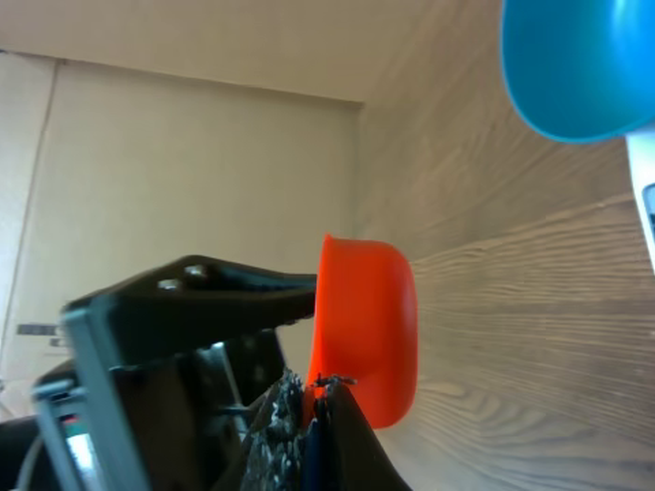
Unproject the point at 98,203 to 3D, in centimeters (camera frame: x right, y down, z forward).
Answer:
(-43.0, -7.8, 82.7)

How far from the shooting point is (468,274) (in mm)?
500

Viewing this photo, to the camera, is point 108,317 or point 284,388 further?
point 108,317

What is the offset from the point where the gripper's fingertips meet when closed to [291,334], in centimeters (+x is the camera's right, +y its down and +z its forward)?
(-7.1, 14.3, 78.6)

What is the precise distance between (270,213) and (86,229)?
13.65 inches

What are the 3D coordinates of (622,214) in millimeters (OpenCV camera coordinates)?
(204, -21, 306)

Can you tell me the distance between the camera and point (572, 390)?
1.126ft

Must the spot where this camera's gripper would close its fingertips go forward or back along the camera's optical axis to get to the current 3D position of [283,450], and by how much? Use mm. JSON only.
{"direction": "back", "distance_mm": 30}

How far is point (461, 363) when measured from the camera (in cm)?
50.4

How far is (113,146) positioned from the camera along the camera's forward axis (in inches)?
33.60

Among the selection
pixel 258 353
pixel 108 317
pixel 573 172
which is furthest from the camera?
pixel 573 172

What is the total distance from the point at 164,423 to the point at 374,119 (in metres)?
0.811

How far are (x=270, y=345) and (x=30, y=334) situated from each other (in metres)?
0.707

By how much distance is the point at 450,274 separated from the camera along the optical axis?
0.539m

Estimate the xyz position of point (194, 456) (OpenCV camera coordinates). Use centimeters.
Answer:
(-4.4, 6.9, 14.5)

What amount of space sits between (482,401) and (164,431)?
403mm

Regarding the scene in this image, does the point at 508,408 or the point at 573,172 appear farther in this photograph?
the point at 508,408

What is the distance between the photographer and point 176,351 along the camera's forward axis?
0.123 meters

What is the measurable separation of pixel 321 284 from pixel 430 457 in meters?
0.533

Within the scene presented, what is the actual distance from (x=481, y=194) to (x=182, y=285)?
0.412 m

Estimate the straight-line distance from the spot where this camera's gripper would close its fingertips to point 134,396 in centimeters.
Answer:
6.2

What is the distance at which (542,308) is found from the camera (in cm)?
38.0

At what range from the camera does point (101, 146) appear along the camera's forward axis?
2.782ft

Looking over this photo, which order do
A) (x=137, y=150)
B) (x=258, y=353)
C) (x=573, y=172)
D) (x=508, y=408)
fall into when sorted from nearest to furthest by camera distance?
1. (x=258, y=353)
2. (x=573, y=172)
3. (x=508, y=408)
4. (x=137, y=150)

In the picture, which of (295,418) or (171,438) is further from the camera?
(171,438)

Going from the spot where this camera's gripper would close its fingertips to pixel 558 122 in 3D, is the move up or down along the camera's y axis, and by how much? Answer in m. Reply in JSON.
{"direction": "up", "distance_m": 0.101}

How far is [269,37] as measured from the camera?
731 mm
